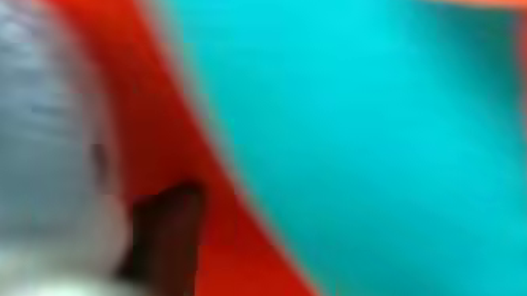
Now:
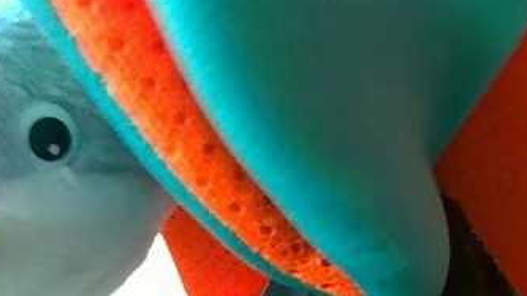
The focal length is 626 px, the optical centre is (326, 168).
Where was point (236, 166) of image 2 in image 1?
moved
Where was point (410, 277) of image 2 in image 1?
moved
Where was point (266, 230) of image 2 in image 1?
moved
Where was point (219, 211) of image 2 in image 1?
moved
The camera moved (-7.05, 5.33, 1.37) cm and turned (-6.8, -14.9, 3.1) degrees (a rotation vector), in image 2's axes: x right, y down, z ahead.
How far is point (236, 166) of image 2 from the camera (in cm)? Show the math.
In image 1: it moved, so can't triangulate
Depth by eye ~ 7.2 cm
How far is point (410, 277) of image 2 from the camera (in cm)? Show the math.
In image 1: it moved, so can't triangulate
Depth by eye ~ 8.0 cm
